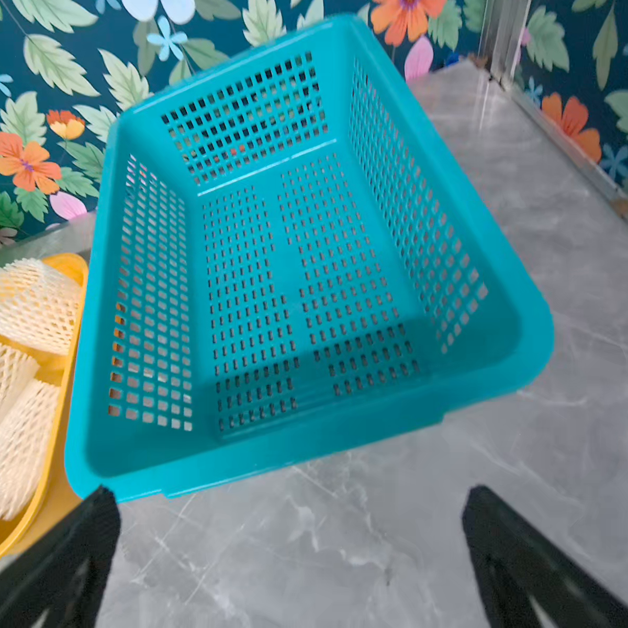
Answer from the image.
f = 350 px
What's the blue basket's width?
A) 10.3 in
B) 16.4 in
A
